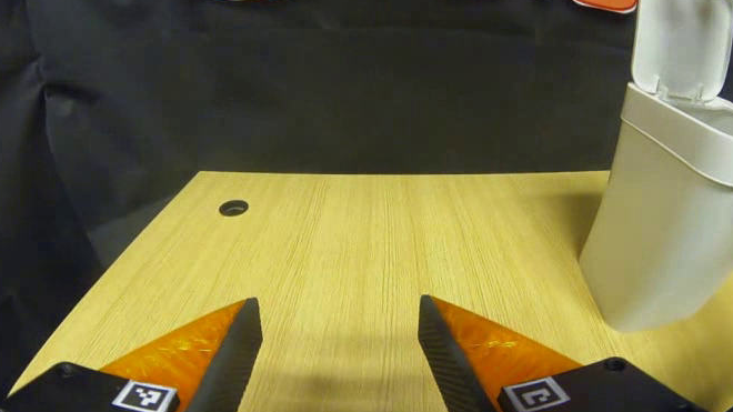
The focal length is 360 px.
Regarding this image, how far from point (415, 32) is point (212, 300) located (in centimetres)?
49.8

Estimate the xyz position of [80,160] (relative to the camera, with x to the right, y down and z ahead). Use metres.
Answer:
(-0.484, -0.067, 0.458)

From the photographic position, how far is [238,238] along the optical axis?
514 millimetres

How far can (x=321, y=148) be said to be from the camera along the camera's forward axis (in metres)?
0.596

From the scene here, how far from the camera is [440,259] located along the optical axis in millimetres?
476

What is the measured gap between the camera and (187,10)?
1.349 feet

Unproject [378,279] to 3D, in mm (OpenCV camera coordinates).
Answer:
(16, 108, 450)

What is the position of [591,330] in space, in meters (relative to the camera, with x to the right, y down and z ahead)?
(0.271, 0.182, 0.344)

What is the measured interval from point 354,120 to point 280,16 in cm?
22.2

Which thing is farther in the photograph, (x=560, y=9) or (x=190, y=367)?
(x=560, y=9)

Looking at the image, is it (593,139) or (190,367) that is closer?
(190,367)

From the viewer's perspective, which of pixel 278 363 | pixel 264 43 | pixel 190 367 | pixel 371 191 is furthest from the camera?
pixel 371 191

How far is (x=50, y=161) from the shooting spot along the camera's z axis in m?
0.404

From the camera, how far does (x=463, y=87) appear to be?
50.8cm

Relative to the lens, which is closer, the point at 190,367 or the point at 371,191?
the point at 190,367

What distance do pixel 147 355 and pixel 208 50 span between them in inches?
20.55

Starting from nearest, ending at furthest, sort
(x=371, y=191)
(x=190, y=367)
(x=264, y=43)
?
(x=190, y=367), (x=264, y=43), (x=371, y=191)

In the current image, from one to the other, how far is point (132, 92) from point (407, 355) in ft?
2.004

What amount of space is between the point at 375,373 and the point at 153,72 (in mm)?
594

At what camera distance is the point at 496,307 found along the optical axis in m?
0.400

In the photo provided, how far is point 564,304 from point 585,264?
8.1 cm

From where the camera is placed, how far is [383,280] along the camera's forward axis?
0.448 meters

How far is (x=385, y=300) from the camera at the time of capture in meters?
0.419
